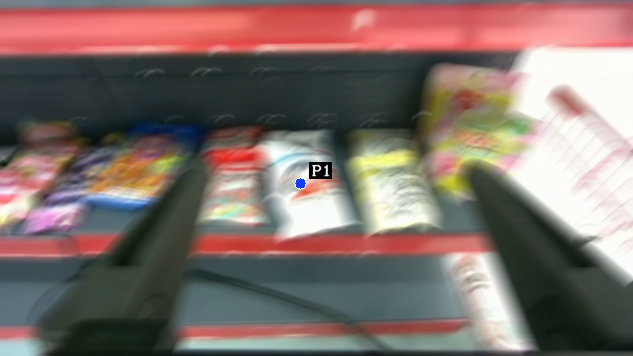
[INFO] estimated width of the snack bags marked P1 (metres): 0.116
